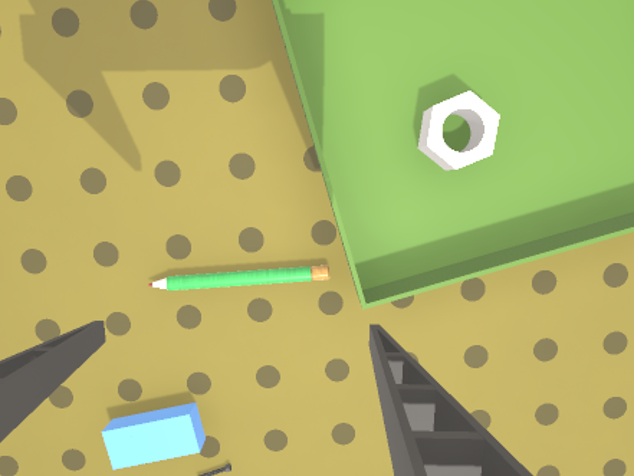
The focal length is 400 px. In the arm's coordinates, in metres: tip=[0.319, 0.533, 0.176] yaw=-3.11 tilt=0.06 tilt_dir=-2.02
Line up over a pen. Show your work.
Pen: pixel (243, 278)
Going straight down, the gripper lands at: (266, 274)
Gap right in the image ≈ -0.015 m
Gap up in the image ≈ -0.003 m
Image right, in the arm's axes = (cos(yaw), sin(yaw)) = (cos(-3.11), sin(-3.11)) = (-1.000, -0.032)
Image up, in the arm's axes = (-sin(yaw), cos(yaw)) = (0.032, -1.000)
Move = gap right * image right + gap up * image up = -0.015 * (-1.000, -0.032) + (-0.003) * (0.032, -1.000) = (0.015, 0.003) m
Goal = tip + move = (0.319, 0.533) + (0.015, 0.003) = (0.334, 0.536) m
Length of the move = sqrt(0.015^2 + 0.003^2) = 0.015 m
Already lined up (within 0.02 m)? 0.015 < 0.02, so yes
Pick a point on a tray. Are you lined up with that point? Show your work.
Tray: pixel (544, 42)
Going straight down, the gripper lands at: (266, 274)
Gap right in the image ≈ 0.168 m
Gap up in the image ≈ 0.142 m
Image right, in the arm's axes = (cos(yaw), sin(yaw)) = (cos(-3.11), sin(-3.11)) = (-1.000, -0.032)
Image up, in the arm's axes = (-sin(yaw), cos(yaw)) = (0.032, -1.000)
Move = gap right * image right + gap up * image up = 0.168 * (-1.000, -0.032) + 0.142 * (0.032, -1.000) = (-0.163, -0.147) m
Goal = tip + move = (0.319, 0.533) + (-0.163, -0.147) = (0.156, 0.386) m
Length of the move = sqrt((-0.163)^2 + (-0.147)^2) = 0.219 m
Lined up (within 0.02 m)? 0.219 >= 0.02, so no
